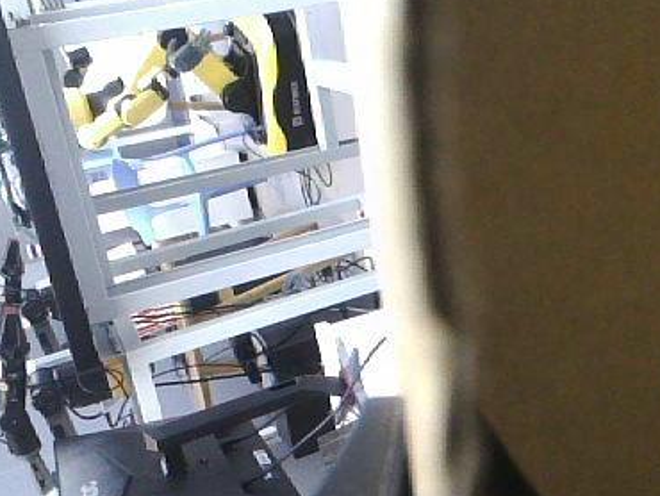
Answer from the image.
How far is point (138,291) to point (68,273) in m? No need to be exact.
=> 0.2 metres
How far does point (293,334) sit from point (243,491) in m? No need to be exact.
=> 1.0 metres
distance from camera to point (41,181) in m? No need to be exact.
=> 2.2 metres
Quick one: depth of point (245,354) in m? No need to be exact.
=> 2.8 metres
